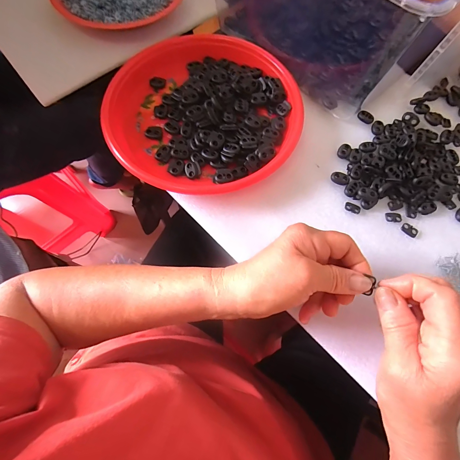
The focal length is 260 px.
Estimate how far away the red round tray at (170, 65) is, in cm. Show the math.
Edge pixels: (100, 114), (304, 114)
True span ≈ 26.1 cm
Span in the image = 304 - 100 = 204 px
Distance = focal length * true span / span in the image = 260 * 26.1 / 204 = 33.3 cm
